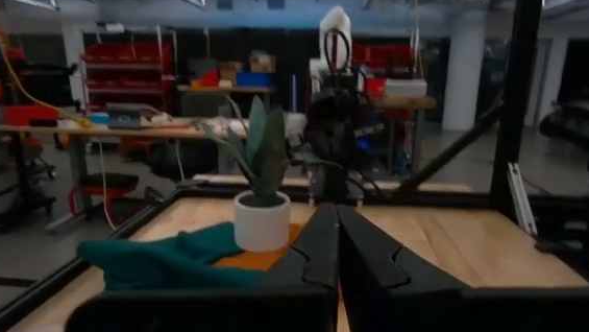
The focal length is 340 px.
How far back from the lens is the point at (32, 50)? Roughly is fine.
5.1m
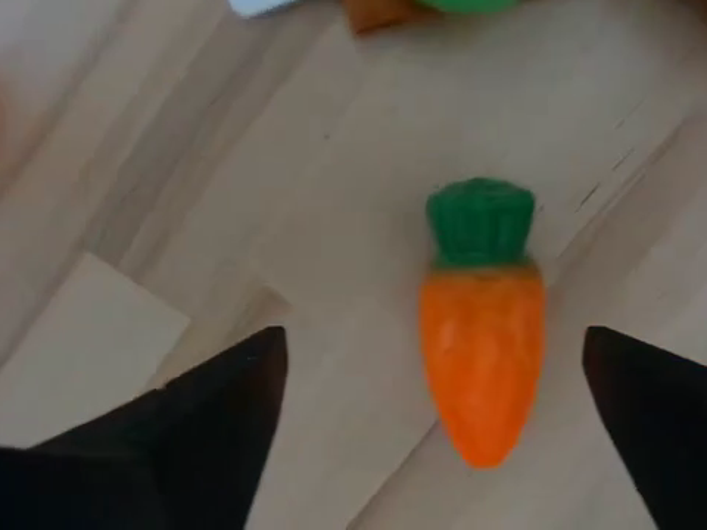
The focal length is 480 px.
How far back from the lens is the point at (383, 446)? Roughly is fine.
0.2m
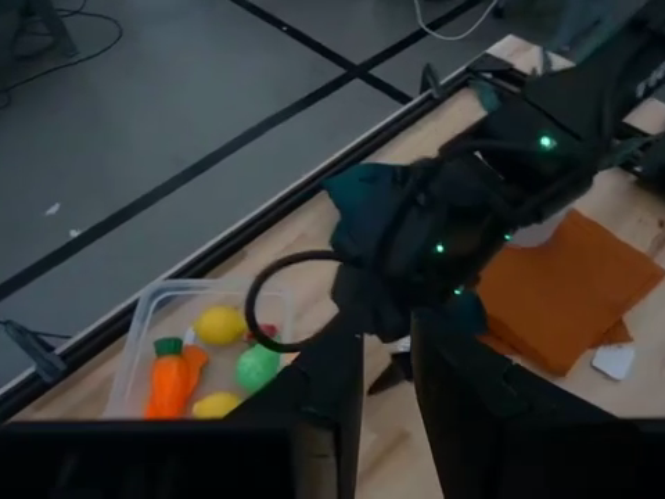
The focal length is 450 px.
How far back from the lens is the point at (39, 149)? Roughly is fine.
2.1m
